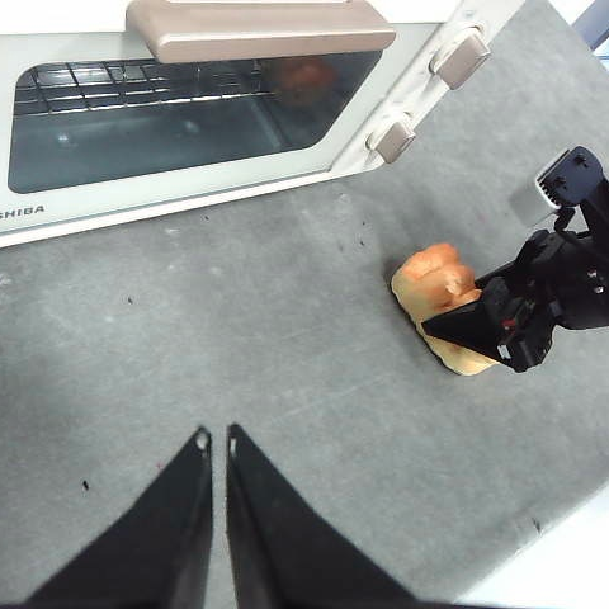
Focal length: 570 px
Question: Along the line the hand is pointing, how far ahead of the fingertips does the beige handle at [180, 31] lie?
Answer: 13.2cm

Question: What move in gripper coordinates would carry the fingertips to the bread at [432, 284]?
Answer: right by 16.4cm, then down by 7.0cm, then forward by 30.9cm

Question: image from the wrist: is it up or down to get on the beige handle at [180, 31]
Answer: up

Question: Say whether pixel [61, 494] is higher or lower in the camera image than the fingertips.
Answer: lower

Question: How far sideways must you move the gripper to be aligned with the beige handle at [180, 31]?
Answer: left by 1.5cm

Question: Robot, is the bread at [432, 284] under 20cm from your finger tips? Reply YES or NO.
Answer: NO

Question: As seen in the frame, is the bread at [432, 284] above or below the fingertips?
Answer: above

